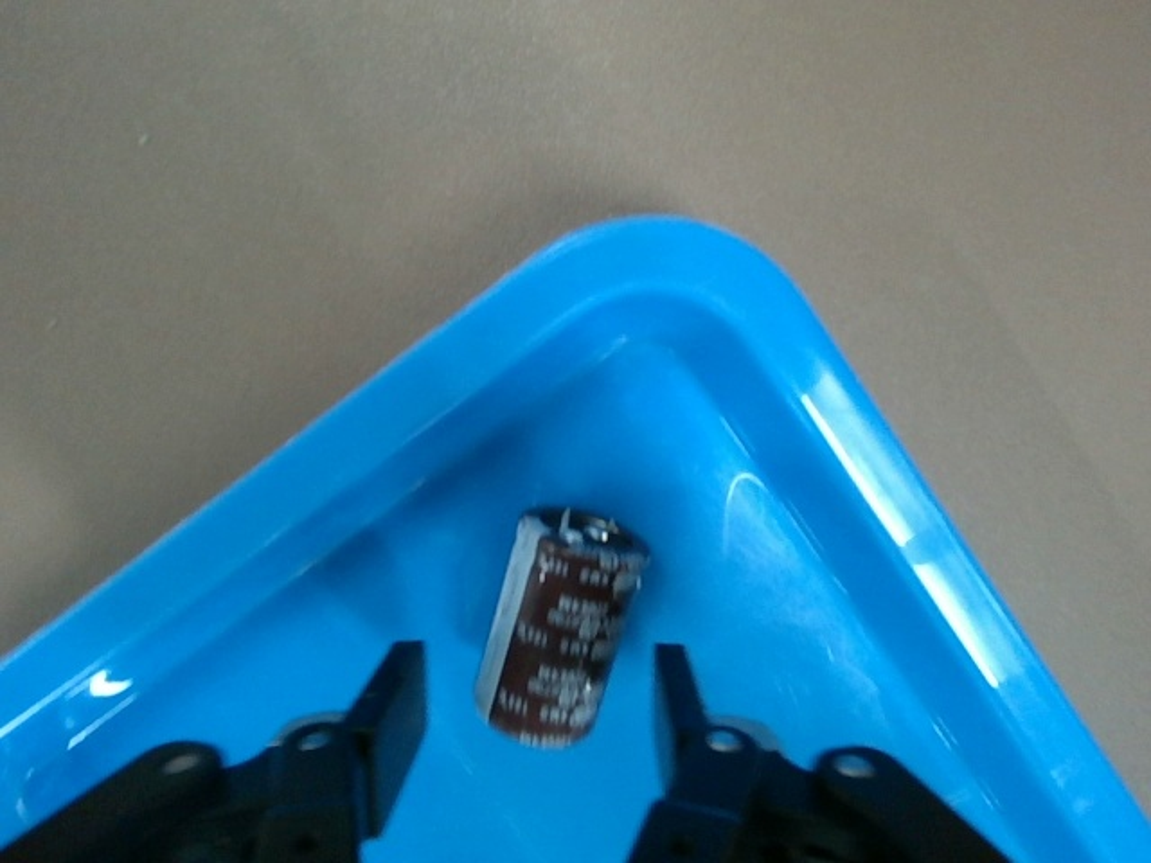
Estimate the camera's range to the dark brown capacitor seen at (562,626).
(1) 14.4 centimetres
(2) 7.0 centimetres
(1) 14.4 centimetres
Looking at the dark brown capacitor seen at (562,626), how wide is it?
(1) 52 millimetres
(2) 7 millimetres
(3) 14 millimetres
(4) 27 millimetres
(4) 27 millimetres
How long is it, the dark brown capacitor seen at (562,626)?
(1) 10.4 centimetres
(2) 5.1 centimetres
(2) 5.1 centimetres
